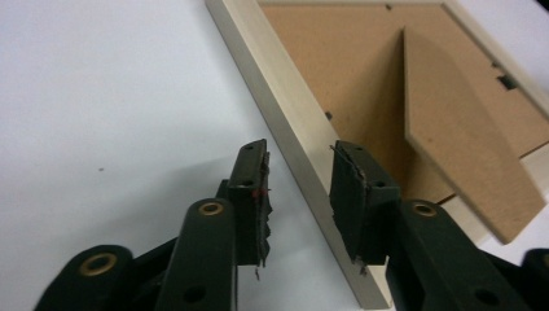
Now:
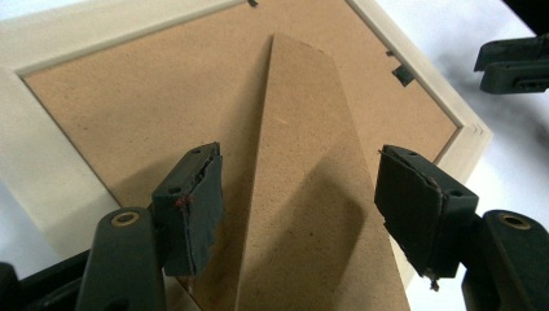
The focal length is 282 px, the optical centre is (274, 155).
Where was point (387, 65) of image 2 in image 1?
[492, 72]
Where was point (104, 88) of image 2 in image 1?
[297, 26]
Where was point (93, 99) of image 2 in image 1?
[291, 29]
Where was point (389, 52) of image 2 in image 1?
[492, 64]
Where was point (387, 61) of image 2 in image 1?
[491, 70]
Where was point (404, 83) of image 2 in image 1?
[507, 87]
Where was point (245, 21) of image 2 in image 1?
[383, 16]
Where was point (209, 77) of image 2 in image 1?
[358, 39]
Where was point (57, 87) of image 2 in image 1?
[273, 17]
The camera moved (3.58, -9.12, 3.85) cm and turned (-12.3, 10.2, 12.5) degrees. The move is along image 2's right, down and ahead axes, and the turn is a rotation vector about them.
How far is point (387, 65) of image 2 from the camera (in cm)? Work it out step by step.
Match in image 1: (492, 72)
Lens distortion: small
Corrected for the turn = (492, 72) rotated by (12.3, -10.2, -12.5) degrees = (410, -27)
Disparity in y = -27 - 65 = -92 px
Pixels from centre = -27 - 155 = -182 px
Depth = (focal length · move down - pixels from centre · move ahead) / disparity = (282 · (-9.12) - (-182) · 3.85) / (-92) = (-2571.84 - (-700.7)) / (-92) = -1871.14 / (-92) = 20.3 cm
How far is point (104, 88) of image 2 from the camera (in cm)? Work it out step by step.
Match in image 1: (297, 26)
Lens distortion: small
Corrected for the turn = (297, 26) rotated by (12.3, -10.2, -12.5) degrees = (206, -55)
Disparity in y = -55 - 88 = -143 px
Pixels from centre = -55 - 155 = -210 px
Depth = (focal length · move down - pixels from centre · move ahead) / disparity = (282 · (-9.12) - (-210) · 3.85) / (-143) = (-2571.84 - (-808.5)) / (-143) = -1763.34 / (-143) = 12.3 cm
